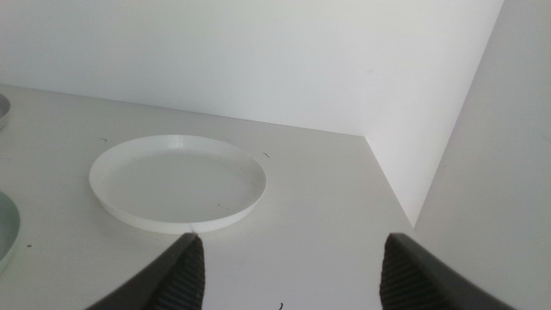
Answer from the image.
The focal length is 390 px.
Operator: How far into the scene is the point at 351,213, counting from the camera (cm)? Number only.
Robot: 44.7
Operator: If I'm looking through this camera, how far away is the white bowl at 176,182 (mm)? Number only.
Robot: 445
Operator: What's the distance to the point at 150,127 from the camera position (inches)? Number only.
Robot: 22.4
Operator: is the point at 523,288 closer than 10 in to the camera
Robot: no
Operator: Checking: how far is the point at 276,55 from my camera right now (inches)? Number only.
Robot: 23.5
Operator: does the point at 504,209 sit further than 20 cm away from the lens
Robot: yes
